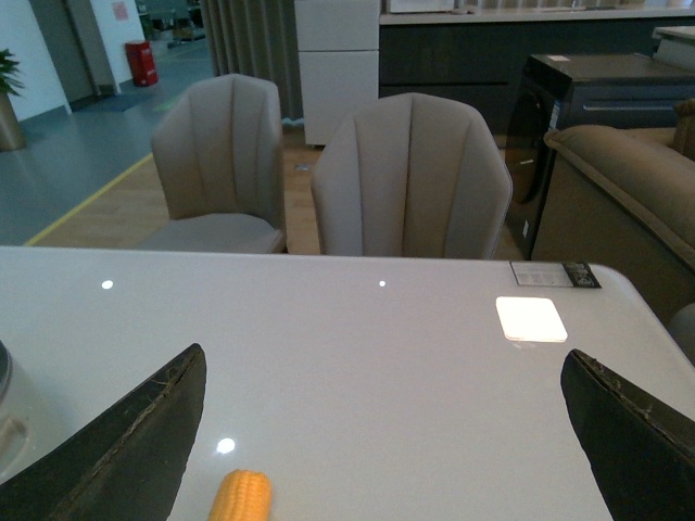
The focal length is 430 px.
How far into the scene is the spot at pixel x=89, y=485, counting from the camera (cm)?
6.2 cm
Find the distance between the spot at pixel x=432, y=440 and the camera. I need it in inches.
19.0 in
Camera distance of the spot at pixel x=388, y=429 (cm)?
49.6 cm
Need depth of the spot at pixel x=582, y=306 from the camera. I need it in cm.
68.6 cm
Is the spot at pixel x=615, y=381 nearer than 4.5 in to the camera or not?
yes
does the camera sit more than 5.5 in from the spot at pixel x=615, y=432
no
